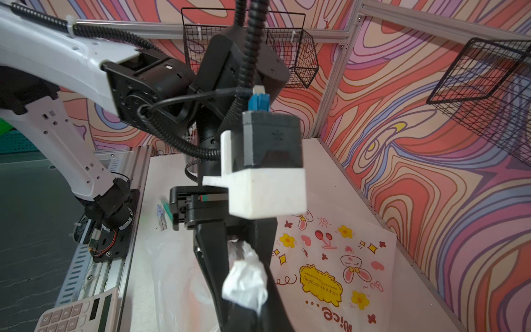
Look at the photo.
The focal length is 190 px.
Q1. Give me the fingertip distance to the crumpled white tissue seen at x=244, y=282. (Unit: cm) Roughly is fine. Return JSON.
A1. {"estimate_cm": 2}

